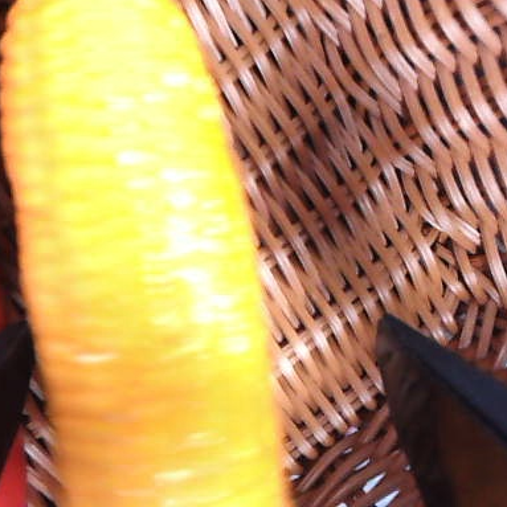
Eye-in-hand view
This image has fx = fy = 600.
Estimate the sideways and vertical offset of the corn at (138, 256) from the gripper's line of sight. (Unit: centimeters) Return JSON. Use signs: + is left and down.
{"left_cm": 1.3, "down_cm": -2.4}
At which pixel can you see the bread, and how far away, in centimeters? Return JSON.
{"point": null, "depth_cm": null}
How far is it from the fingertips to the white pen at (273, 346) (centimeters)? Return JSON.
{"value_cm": null}
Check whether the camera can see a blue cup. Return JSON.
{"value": false}
